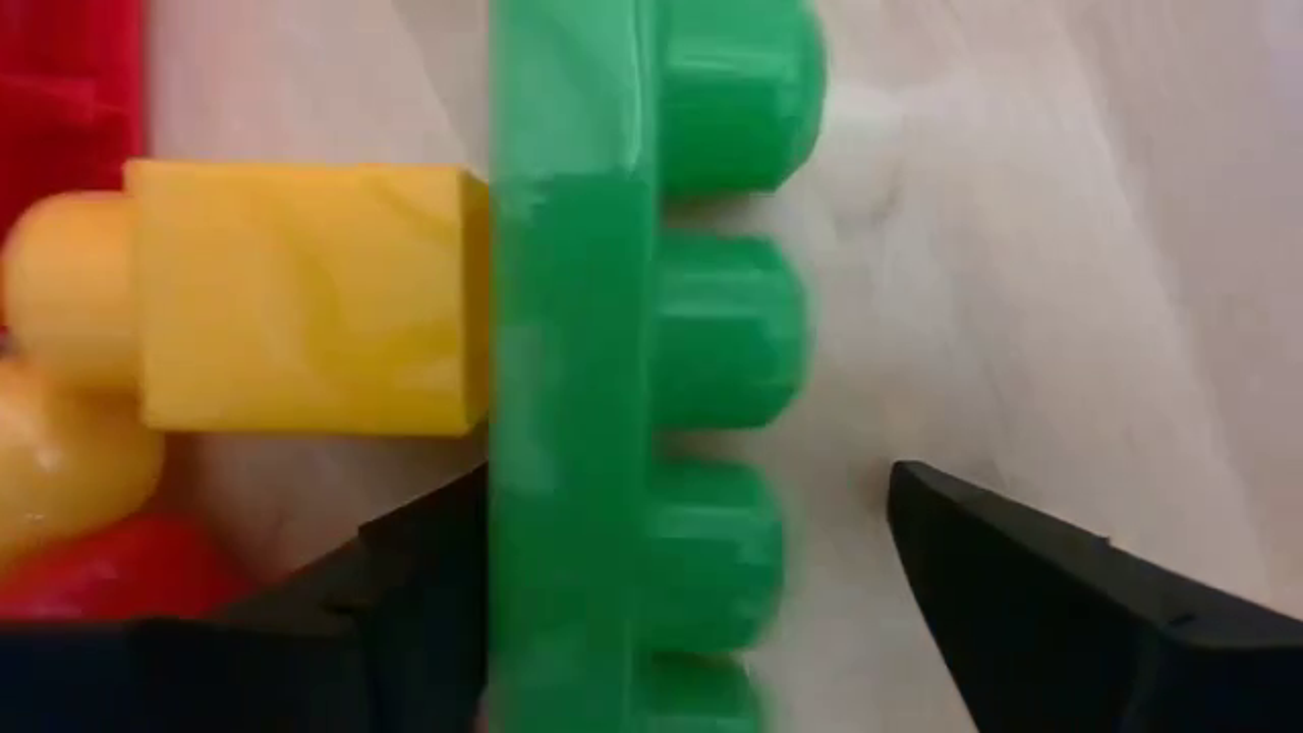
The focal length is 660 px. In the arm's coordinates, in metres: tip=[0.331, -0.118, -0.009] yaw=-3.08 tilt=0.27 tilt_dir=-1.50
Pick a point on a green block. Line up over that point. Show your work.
Green block: at (652, 387)
Spot straight below the gripper: (717, 481)
Offset right in the image ≈ -0.011 m
Offset up in the image ≈ 0.019 m
Image right, in the arm's axes = (cos(yaw), sin(yaw)) = (cos(-3.08), sin(-3.08)) = (-0.998, -0.062)
Image up, in the arm's axes = (-sin(yaw), cos(yaw)) = (0.062, -0.998)
Move = offset right × image right + offset up × image up = -0.011 × (-0.998, -0.062) + 0.019 × (0.062, -0.998) = (0.012, -0.018) m
New position = tip + move = (0.331, -0.118) + (0.012, -0.018) = (0.343, -0.136) m
Length of the move = √(0.012² + (-0.018)²) = 0.022 m
Lined up before moving (within 0.02 m)? 0.022 ≥ 0.02, so no
